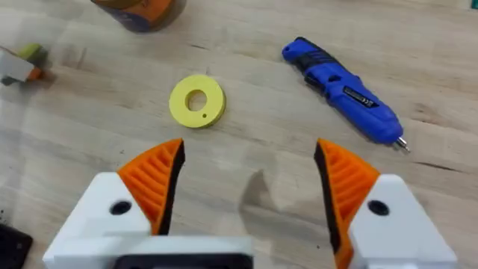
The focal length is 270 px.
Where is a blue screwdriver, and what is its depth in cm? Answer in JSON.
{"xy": [337, 84], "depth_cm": 38.5}
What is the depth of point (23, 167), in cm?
47.6
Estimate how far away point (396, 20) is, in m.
0.43
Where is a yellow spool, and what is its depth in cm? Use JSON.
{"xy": [199, 119], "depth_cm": 42.8}
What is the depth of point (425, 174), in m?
0.38
